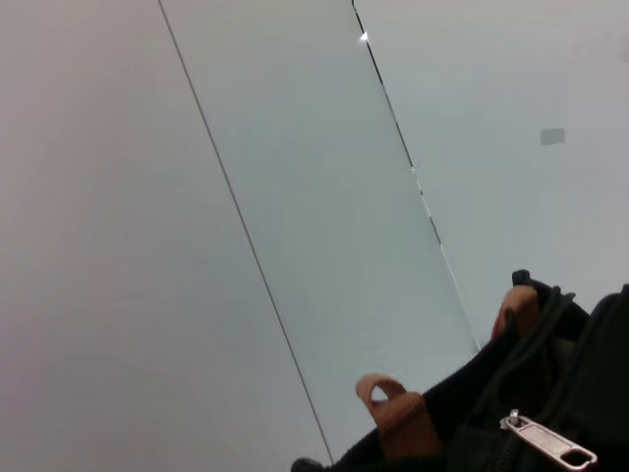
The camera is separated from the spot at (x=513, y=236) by 92 cm.
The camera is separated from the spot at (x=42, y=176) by 46 cm.
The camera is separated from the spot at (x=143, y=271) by 51 cm.
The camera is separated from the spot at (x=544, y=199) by 88 cm.
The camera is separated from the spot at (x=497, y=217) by 93 cm.
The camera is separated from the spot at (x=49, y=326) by 43 cm.
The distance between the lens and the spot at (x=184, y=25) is 61 cm.
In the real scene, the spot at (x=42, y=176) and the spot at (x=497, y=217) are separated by 68 cm, point to point.
